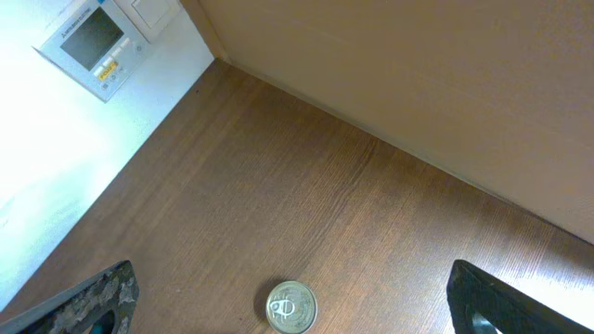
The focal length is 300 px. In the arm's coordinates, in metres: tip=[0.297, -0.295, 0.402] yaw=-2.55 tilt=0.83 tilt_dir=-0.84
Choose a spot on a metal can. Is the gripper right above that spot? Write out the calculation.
Metal can: at (291, 304)
Going straight down, the gripper lands at: (333, 287)
Gap right in the image ≈ -0.061 m
Gap up in the image ≈ -0.026 m
Image right, in the arm's axes = (cos(yaw), sin(yaw)) = (cos(-2.55), sin(-2.55)) = (-0.830, -0.558)
Image up, in the arm's axes = (-sin(yaw), cos(yaw)) = (0.558, -0.830)
Move = gap right × image right + gap up × image up = -0.061 × (-0.830, -0.558) + (-0.026) × (0.558, -0.830) = (0.036, 0.056) m
Goal = tip + move = (0.297, -0.295) + (0.036, 0.056) = (0.333, -0.239) m
Distance to move = √(0.036² + 0.056²) = 0.067 m
Lined up (within 0.02 m)? 0.067 ≥ 0.02, so no
